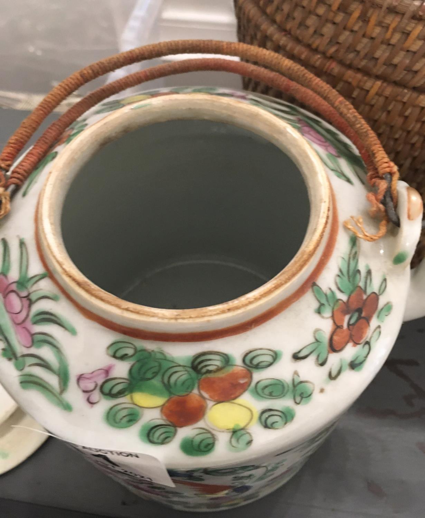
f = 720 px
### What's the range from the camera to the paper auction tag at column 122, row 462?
It's 18.9 centimeters away.

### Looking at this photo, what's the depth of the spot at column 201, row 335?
Close to 18.5 centimeters.

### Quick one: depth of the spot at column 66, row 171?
20.9 centimeters, roughly.

